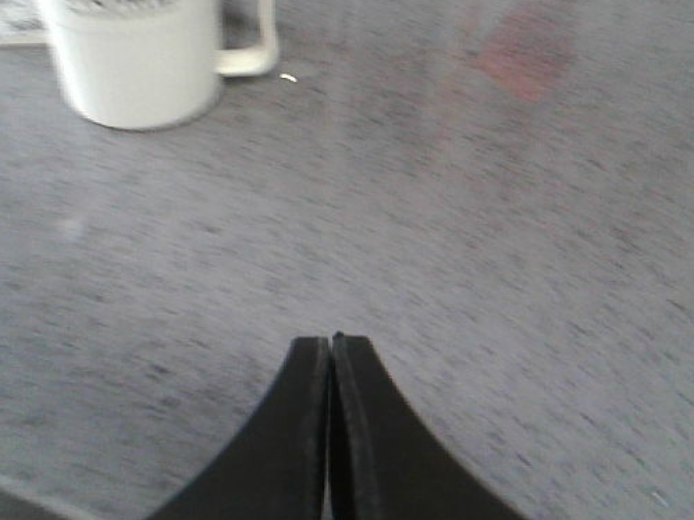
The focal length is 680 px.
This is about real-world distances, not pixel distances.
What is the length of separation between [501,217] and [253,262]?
10.9 centimetres

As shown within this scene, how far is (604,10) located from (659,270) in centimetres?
21.3

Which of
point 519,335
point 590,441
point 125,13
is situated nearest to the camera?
point 590,441

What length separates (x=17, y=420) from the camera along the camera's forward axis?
0.224 m

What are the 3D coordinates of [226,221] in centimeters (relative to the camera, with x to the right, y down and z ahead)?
(-5.1, -1.6, 28.8)

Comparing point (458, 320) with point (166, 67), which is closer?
point (458, 320)

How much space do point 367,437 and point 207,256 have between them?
20.2 centimetres

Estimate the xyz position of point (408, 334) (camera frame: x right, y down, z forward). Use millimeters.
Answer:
(22, 27, 254)

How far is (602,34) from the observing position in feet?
1.329

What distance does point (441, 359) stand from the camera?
24.8 centimetres

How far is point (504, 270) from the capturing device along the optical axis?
0.913ft

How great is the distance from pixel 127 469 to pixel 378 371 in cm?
14.5

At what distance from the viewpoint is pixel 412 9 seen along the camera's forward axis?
1.361 feet

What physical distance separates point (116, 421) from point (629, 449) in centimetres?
16.7

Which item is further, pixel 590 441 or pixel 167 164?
pixel 167 164

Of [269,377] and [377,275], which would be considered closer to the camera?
[269,377]

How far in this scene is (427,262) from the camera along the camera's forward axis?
10.98 inches

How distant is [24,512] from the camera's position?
0.686 ft

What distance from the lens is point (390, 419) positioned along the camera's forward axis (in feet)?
0.282

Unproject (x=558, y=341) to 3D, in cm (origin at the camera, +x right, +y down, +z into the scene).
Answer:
(7.7, 3.0, 25.6)

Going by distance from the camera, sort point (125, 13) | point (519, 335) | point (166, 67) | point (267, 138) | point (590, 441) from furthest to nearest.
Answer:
point (267, 138)
point (166, 67)
point (125, 13)
point (519, 335)
point (590, 441)

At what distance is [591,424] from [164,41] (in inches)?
8.99

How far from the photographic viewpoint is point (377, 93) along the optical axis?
35.6 cm
